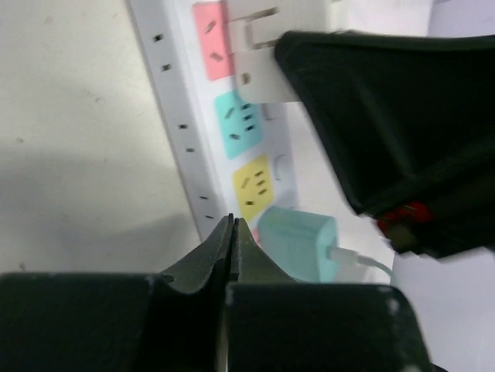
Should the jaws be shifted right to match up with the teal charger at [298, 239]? Yep.
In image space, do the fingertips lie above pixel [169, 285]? Yep.
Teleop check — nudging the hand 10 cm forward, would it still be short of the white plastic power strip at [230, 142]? Nope.
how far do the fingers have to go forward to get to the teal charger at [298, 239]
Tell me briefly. 1.1 cm or so.
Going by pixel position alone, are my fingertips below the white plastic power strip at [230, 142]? Yep.
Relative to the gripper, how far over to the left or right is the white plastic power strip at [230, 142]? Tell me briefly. About 0.3 cm to the left.
